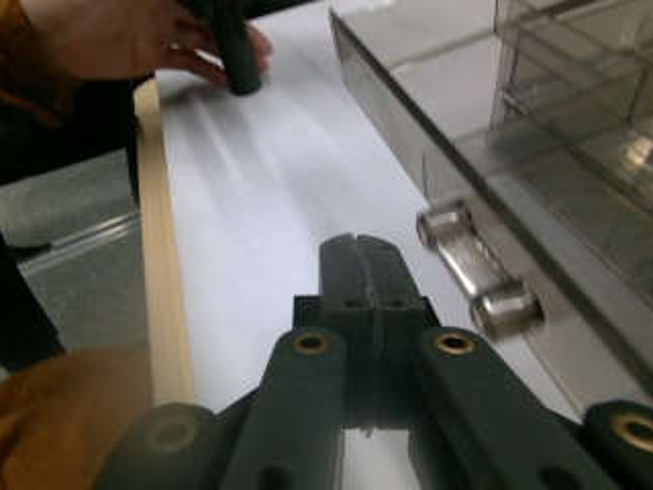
[request] Between point column 290, row 62 and point column 78, row 241, which is further from where the shot was taken?
[1] point column 78, row 241
[2] point column 290, row 62
[reply] [1]
[request] Would you say point column 441, row 462 or point column 213, row 84 is farther from the camera?
[1] point column 441, row 462
[2] point column 213, row 84
[reply] [2]
[request] Which is the closer of the two, point column 480, row 364 or point column 41, row 388?
[1] point column 480, row 364
[2] point column 41, row 388
[reply] [1]
[request] Compute the depth of point column 617, row 25 in camera coordinates.
[1] 20 centimeters
[2] 43 centimeters
[3] 29 centimeters
[4] 63 centimeters
[reply] [1]
[request] Q: distance between point column 213, row 84 and point column 41, row 388?
[1] 17 centimeters
[2] 51 centimeters
[3] 9 centimeters
[4] 29 centimeters
[reply] [4]
